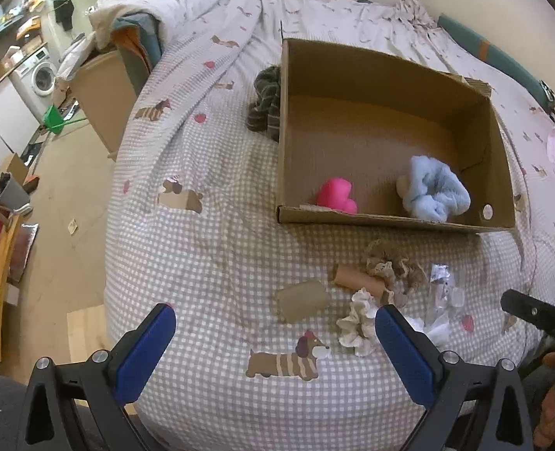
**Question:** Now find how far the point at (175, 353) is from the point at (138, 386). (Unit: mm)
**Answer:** ~140 mm

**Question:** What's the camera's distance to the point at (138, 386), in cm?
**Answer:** ~6.1 cm

